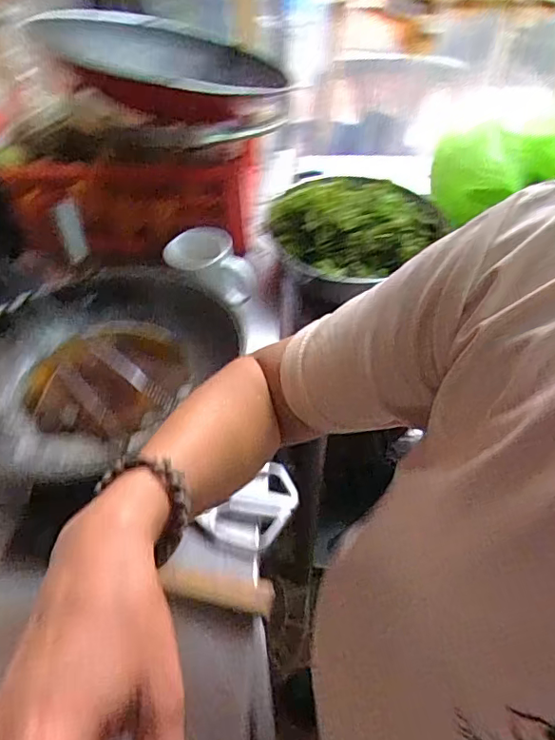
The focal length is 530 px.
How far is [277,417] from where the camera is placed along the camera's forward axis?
37.3cm

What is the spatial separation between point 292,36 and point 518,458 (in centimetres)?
244.4

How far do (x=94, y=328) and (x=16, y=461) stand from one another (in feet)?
0.670

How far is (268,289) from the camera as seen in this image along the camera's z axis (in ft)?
2.464

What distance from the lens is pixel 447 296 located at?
0.864ft

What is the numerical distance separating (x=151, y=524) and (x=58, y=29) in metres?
0.868

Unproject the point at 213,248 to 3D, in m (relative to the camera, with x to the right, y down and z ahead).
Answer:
(-0.085, -0.160, 0.705)

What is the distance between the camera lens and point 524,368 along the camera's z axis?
22.6cm

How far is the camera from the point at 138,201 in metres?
0.806

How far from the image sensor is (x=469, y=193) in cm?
73.3

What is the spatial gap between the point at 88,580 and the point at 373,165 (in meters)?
1.067

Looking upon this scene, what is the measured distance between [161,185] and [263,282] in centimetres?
22.4

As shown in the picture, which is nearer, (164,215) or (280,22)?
(164,215)

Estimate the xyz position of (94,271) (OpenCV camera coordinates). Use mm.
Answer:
(-238, -128, 692)

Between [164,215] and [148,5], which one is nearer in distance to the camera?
[164,215]

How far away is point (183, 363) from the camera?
767 millimetres

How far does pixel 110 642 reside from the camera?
7.42 inches

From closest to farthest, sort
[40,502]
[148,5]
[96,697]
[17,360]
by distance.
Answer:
[96,697], [40,502], [17,360], [148,5]

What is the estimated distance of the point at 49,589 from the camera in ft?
0.693

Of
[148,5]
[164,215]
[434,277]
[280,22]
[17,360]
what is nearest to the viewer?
[434,277]

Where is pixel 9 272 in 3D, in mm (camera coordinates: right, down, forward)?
(-381, -139, 759)

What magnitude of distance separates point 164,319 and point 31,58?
51.4 centimetres

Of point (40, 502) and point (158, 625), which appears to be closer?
point (158, 625)
